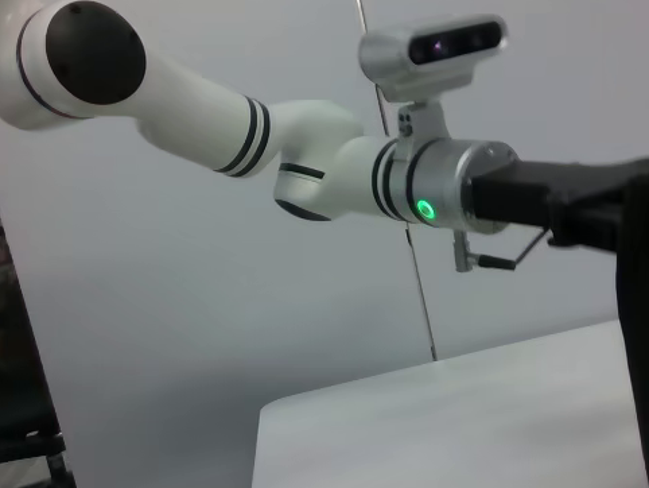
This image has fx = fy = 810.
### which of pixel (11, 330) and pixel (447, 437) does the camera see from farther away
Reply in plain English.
From the camera's viewpoint, the farther of pixel (11, 330) and pixel (447, 437) is pixel (11, 330).

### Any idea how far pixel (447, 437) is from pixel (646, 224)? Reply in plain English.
The distance separating pixel (447, 437) and pixel (646, 224) is roughly 39.7cm.

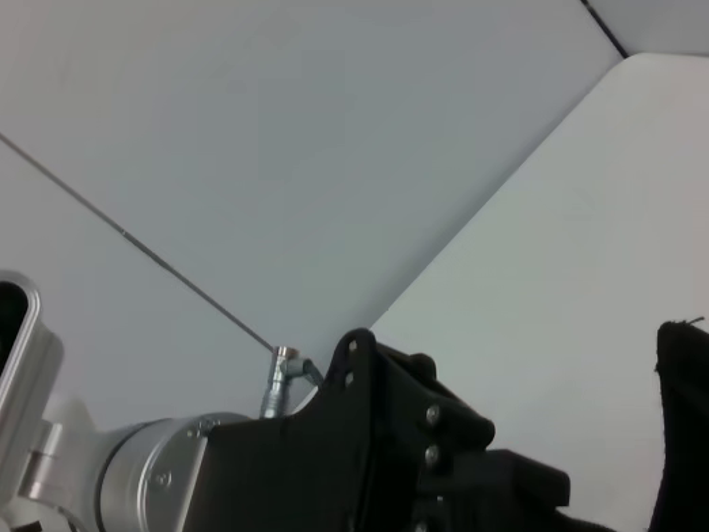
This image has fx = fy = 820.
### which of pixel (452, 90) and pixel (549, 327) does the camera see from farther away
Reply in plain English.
From the camera's viewpoint, the farther of pixel (452, 90) and pixel (549, 327) is pixel (452, 90).

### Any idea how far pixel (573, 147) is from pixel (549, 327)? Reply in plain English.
The distance separating pixel (573, 147) and pixel (549, 327) is roughly 20.5cm.

